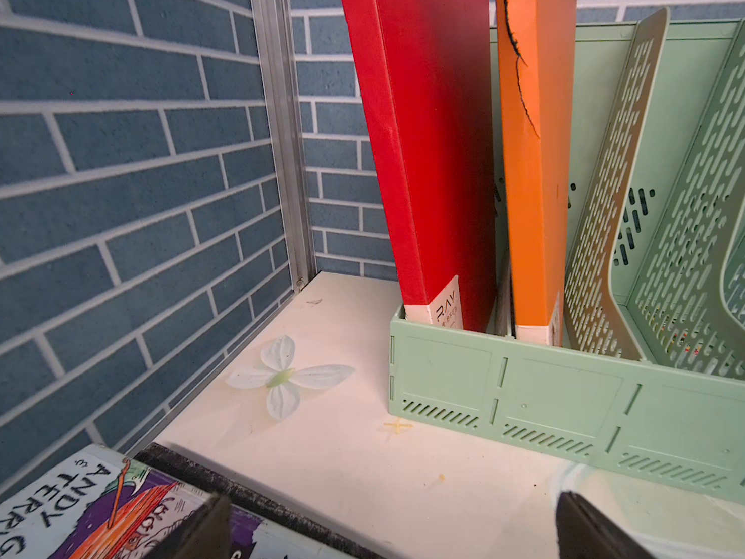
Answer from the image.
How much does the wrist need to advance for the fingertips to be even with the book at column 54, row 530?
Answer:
4.1 cm.
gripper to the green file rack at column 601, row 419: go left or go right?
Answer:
Right.
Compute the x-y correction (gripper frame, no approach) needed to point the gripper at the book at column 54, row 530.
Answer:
17.0 cm to the left and 7.9 cm down.
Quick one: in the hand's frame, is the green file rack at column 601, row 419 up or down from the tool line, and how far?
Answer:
7.6 cm down.
